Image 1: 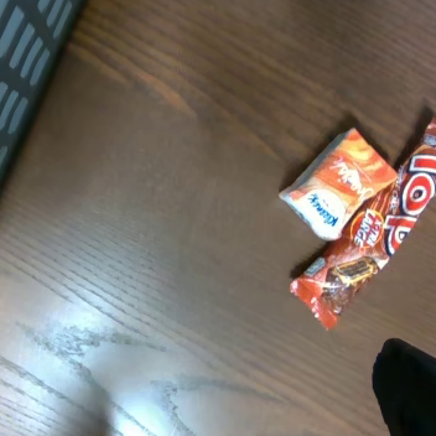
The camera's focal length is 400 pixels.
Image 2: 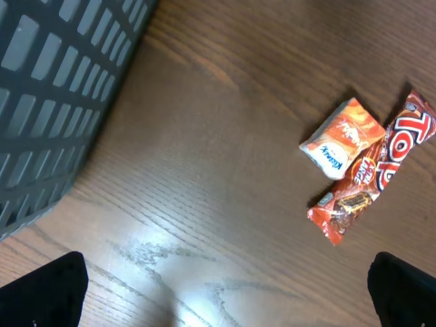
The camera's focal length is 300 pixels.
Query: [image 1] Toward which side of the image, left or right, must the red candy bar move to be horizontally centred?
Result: left
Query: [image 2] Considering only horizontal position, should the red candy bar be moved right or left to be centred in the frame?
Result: left
